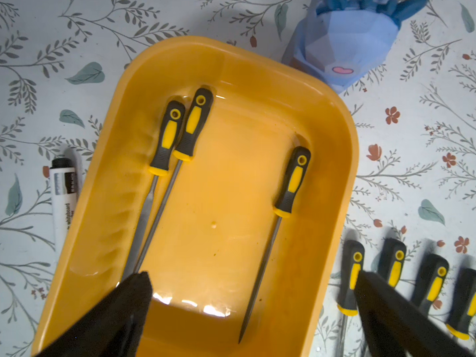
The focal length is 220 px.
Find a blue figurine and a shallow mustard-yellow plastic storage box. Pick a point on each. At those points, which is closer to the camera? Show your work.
Blue figurine: at (344, 36), depth ≈ 12.5 cm
Shallow mustard-yellow plastic storage box: at (275, 111), depth ≈ 20.7 cm
Depths: 12.5 < 20.7
Closer: blue figurine
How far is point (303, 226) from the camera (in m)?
0.192
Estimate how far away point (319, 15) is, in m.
0.129
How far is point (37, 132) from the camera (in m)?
0.195
